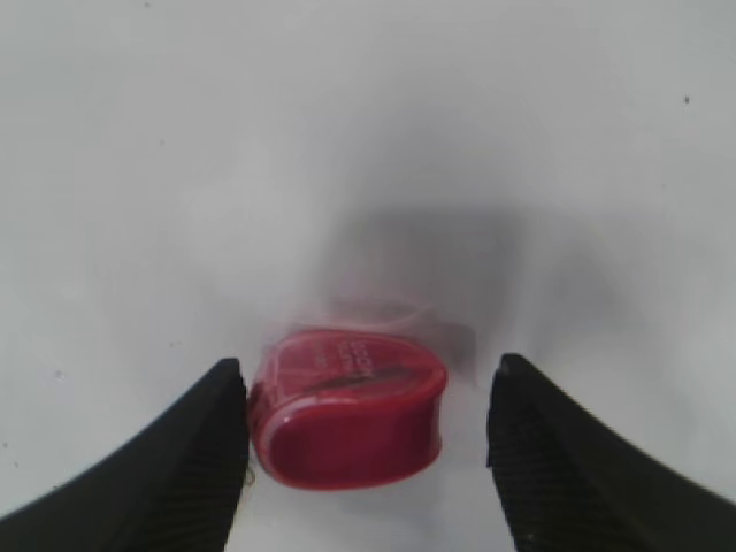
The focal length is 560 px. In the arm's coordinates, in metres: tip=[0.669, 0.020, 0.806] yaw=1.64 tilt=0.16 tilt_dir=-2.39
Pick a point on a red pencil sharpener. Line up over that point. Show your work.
Red pencil sharpener: pixel (347, 407)
Spot straight below the gripper: (365, 372)
Error right in the image ≈ -0.002 m
Error up in the image ≈ 0.002 m
Image right, in the arm's axes = (cos(yaw), sin(yaw)) = (cos(1.64), sin(1.64)) = (-0.069, 0.998)
Image up, in the arm's axes = (-sin(yaw), cos(yaw)) = (-0.998, -0.069)
Move = error right × image right + error up × image up = -0.002 × (-0.069, 0.998) + 0.002 × (-0.998, -0.069) = (-0.002, -0.002) m
New position = tip + move = (0.669, 0.020) + (-0.002, -0.002) = (0.667, 0.018) m
Length of the move = √((-0.002)² + (-0.002)²) = 0.003 m
Lined up before the move (within 0.02 m)? 0.003 < 0.02, so yes
